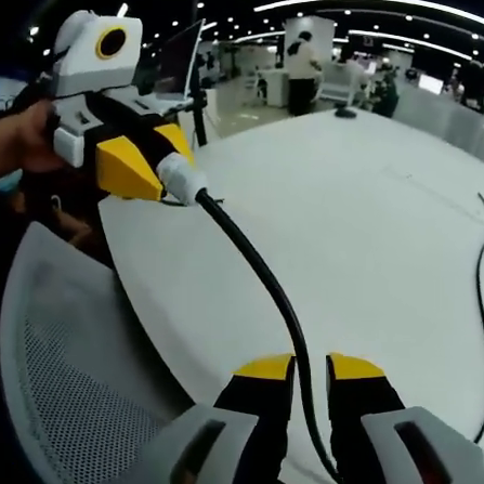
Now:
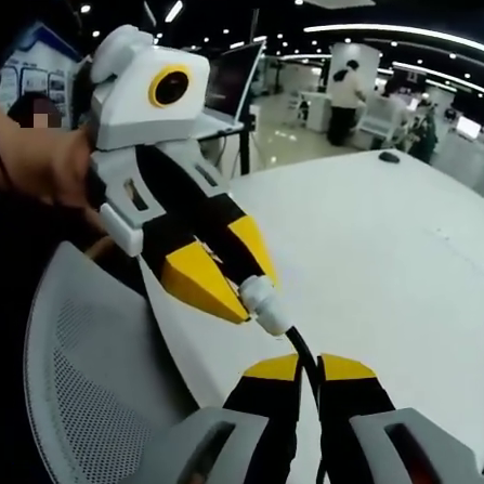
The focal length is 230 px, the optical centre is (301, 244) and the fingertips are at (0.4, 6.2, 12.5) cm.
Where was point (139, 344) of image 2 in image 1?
[111, 321]
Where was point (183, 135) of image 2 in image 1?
[124, 83]
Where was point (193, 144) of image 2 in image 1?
[132, 88]
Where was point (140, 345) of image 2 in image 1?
[112, 323]
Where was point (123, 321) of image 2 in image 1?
[92, 295]
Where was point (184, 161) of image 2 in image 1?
[124, 99]
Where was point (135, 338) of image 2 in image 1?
[107, 314]
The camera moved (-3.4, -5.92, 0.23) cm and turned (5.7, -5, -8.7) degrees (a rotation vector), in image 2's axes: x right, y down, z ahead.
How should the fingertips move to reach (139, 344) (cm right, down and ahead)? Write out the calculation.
Same point in image 1: (111, 321)
Lens distortion: too large to triangulate
Depth by eye ≈ 22.3 cm
Right of the camera ≈ -21.1 cm
Down from the camera ≈ 13.1 cm
From the fingertips = (right, down, depth) - fingertips = (-21.1, 13.1, 22.3) - (0.4, 6.2, 12.5) = (-21.5, 6.9, 9.8) cm
Between the fingers? no
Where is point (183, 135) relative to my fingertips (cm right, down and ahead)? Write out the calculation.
Same point in image 1: (124, 83)
Lens distortion: too large to triangulate
Depth by eye ≈ 13.5 cm
Right of the camera ≈ -8.4 cm
Down from the camera ≈ -7.7 cm
From the fingertips = (right, down, depth) - fingertips = (-8.4, -7.7, 13.5) - (0.4, 6.2, 12.5) = (-8.8, -13.9, 1.0) cm
Between the fingers? no
